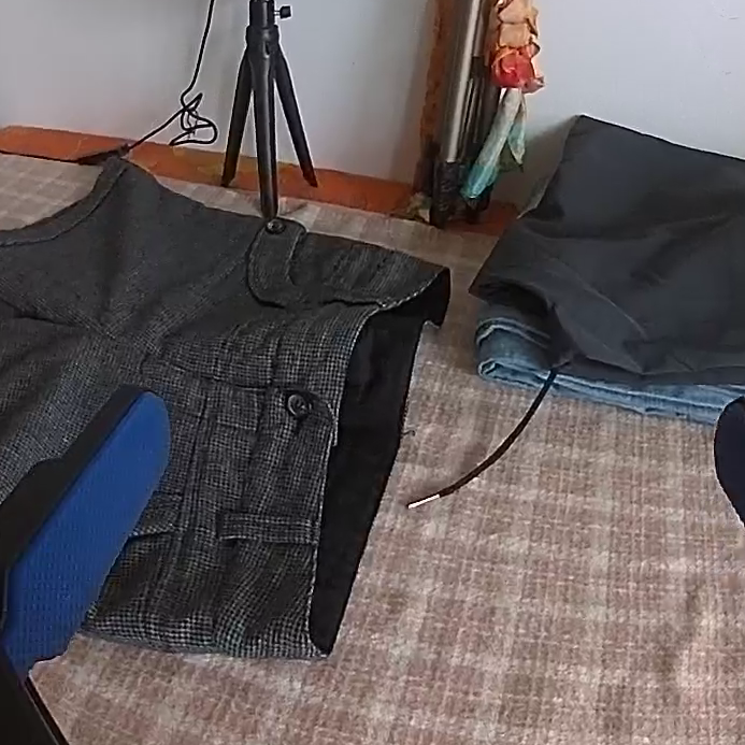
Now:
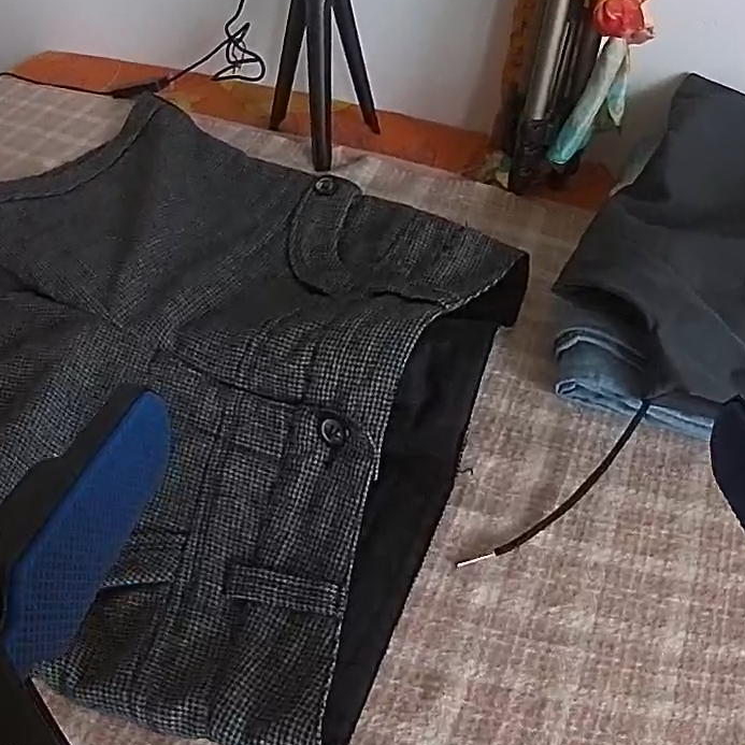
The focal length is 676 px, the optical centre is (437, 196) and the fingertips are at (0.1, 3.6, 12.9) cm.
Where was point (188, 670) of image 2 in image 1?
[192, 594]
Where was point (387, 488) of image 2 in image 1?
[345, 452]
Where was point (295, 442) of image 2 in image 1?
[267, 417]
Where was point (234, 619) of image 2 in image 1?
[227, 555]
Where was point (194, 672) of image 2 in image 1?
[197, 595]
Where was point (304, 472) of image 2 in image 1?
[277, 439]
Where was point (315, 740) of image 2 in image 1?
[304, 634]
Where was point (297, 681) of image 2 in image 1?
[284, 593]
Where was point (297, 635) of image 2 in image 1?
[281, 562]
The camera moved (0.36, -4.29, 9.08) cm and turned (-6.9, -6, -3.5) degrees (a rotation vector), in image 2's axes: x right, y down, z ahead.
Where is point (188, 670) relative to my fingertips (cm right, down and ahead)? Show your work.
Same point in image 1: (192, 594)
Lens distortion: too large to triangulate
Estimated depth ~ 21.8 cm
Right of the camera ~ -10.5 cm
Down from the camera ~ 20.0 cm
From the fingertips = (right, down, depth) - fingertips = (-10.5, 20.0, 21.8) - (0.1, 3.6, 12.9) = (-10.6, 16.4, 8.9) cm
Between the fingers? no
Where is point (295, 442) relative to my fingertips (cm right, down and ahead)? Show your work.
Same point in image 1: (267, 417)
Lens distortion: noticeable, but triangulation still works here
With the camera's turn undone = (267, 417) rotated by (6.9, 6, 3.5) degrees = (335, 318)
Disparity in y = 318 - 442 = -124 px
Pixels from centre = 318 - 196 = 122 px
Depth = (focal length * move down - pixels from centre * move ahead) / disparity = (676 * (-4.29) - 122 * 9.08) / (-124) = (-2900.04 - 1107.76) / (-124) = -4007.8 / (-124) = 32.3 cm
Right of the camera ~ -7.2 cm
Down from the camera ~ 12.5 cm
From the fingertips = (right, down, depth) - fingertips = (-7.2, 12.5, 32.3) - (0.1, 3.6, 12.9) = (-7.3, 8.9, 19.4) cm
Between the fingers? no
